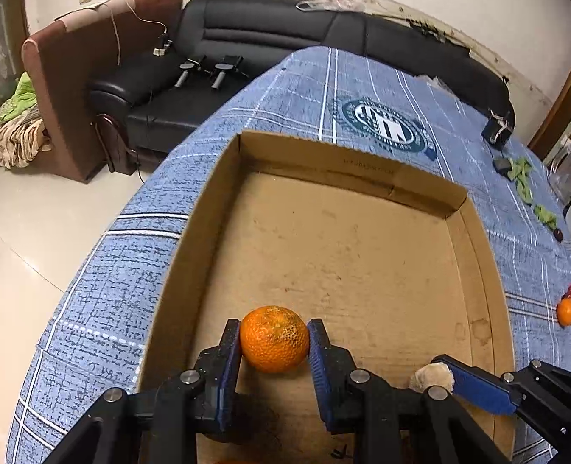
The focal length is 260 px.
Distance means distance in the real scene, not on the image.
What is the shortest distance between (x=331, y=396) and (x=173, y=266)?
0.290ft

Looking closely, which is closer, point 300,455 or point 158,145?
point 300,455

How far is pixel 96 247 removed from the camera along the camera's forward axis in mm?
148

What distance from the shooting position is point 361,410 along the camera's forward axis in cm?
6.3

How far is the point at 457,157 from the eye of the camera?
0.305 meters

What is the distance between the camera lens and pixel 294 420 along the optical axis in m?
0.107

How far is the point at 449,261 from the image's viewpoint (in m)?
0.187

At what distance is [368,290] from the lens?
0.159 m

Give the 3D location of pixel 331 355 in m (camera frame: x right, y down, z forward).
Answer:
(0.018, 0.045, 0.088)

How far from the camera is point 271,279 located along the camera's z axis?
0.153 metres

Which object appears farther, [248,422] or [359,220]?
[359,220]

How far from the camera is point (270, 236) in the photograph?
0.172 metres

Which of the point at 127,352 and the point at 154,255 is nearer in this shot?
the point at 127,352

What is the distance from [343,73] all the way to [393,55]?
2.822 feet

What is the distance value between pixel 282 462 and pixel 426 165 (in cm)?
31.1

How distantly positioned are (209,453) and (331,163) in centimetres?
20.5

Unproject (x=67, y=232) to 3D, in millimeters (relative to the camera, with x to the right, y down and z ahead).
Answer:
(-1086, -33, 969)

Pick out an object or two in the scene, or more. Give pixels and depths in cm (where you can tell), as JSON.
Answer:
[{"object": "blue checked tablecloth", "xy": [107, 278], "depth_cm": 13.1}, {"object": "chunk", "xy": [432, 378], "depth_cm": 9.7}, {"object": "shallow cardboard box", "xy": [345, 160], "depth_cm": 19.0}, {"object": "black sofa", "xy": [277, 28]}]
